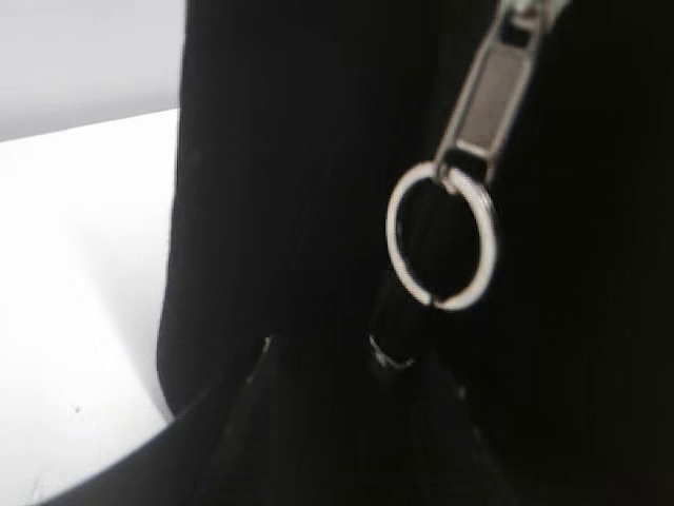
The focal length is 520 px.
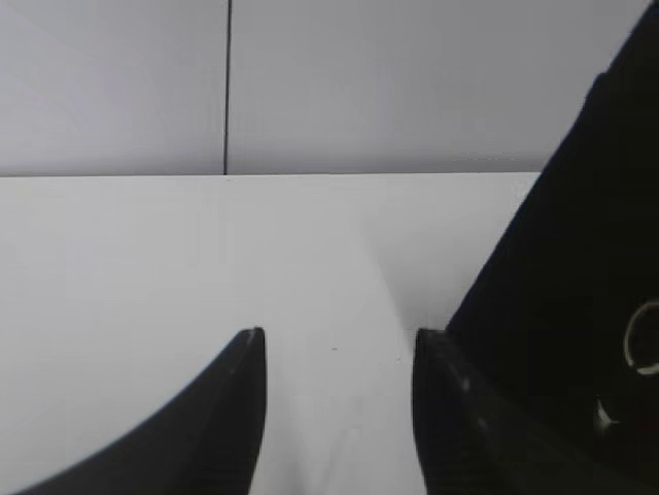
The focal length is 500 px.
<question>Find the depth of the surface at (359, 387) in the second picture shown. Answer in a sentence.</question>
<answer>The z-distance from the camera to the surface at (359, 387) in the second picture shown is 27.8 cm.</answer>
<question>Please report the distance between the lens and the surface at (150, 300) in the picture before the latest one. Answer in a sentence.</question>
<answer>Seen from the camera, the surface at (150, 300) in the picture before the latest one lies at a depth of 22.3 cm.</answer>
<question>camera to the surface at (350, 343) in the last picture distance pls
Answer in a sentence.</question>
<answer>Seen from the camera, the surface at (350, 343) in the last picture lies at a depth of 30.5 cm.</answer>
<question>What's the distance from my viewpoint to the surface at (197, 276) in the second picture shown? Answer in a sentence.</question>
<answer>Relative to the camera, the surface at (197, 276) in the second picture shown sits at a depth of 32.3 cm.</answer>
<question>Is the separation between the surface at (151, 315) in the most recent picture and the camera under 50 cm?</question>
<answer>Yes</answer>
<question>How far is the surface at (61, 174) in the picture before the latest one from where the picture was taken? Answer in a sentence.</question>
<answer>In camera coordinates, the surface at (61, 174) in the picture before the latest one has a depth of 28.3 cm.</answer>
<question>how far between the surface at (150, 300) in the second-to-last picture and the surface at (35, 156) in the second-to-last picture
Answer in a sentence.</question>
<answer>The straight-line distance between the surface at (150, 300) in the second-to-last picture and the surface at (35, 156) in the second-to-last picture is 13.5 cm.</answer>
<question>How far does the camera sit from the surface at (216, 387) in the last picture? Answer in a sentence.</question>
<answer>Seen from the camera, the surface at (216, 387) in the last picture lies at a depth of 8.9 cm.</answer>
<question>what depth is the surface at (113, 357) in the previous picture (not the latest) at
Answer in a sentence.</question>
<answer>The surface at (113, 357) in the previous picture (not the latest) is at a depth of 19.5 cm.</answer>
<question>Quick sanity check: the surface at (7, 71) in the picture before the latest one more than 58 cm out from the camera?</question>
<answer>No</answer>
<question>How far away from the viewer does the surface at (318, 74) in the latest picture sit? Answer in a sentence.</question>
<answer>The depth of the surface at (318, 74) in the latest picture is 42.1 cm.</answer>
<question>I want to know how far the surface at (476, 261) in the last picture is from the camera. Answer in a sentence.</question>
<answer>The camera is separated from the surface at (476, 261) in the last picture by 39.1 cm.</answer>
